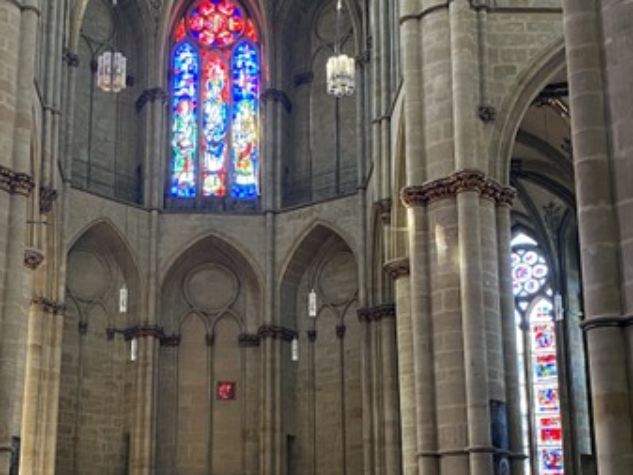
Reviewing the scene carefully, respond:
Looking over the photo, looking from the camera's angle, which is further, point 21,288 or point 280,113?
point 280,113

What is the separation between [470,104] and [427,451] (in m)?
7.01

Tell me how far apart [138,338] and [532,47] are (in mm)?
17229

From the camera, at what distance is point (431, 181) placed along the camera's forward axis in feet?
77.2

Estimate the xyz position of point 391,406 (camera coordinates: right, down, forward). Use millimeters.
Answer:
(2108, 4821, 32482)

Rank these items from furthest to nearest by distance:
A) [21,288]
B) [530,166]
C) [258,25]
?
[258,25]
[530,166]
[21,288]

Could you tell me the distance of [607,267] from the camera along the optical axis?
13.0m

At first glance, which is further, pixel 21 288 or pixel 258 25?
pixel 258 25

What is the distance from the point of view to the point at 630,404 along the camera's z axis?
12478 millimetres

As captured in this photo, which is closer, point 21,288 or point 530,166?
point 21,288

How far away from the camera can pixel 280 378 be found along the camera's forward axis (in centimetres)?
3637

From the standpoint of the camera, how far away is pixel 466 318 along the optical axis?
73.3ft

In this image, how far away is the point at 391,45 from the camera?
104 feet

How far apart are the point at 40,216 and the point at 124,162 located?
863 cm

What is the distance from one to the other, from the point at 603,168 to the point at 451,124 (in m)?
10.4

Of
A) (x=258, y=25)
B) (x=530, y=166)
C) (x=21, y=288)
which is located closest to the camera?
(x=21, y=288)

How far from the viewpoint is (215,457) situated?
35954 millimetres

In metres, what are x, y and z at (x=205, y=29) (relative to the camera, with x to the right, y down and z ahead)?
(-3.90, -7.25, 39.79)

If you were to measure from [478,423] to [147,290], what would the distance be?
56.1 ft

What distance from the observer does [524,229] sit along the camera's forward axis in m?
36.4

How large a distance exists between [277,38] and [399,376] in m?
13.7

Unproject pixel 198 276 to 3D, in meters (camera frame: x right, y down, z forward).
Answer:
(-3.98, 1.33, 37.87)

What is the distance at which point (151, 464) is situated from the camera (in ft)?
114
